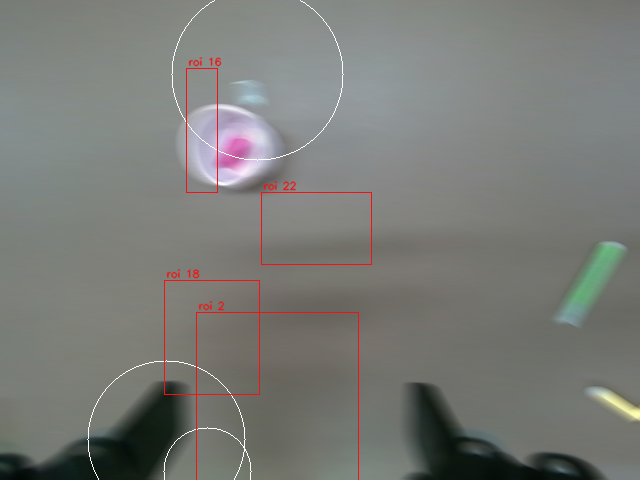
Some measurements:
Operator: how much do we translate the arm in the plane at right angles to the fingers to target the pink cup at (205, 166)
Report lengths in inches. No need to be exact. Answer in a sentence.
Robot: In the wrist camera view, aligning the jaws with the pink cup at (205, 166) takes a move of 5 in left and 5 in up.
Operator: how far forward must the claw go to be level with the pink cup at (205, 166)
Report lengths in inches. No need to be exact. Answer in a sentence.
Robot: In the gripper's forward direction, the gap from the tips to the pink cup at (205, 166) measures 12 in.
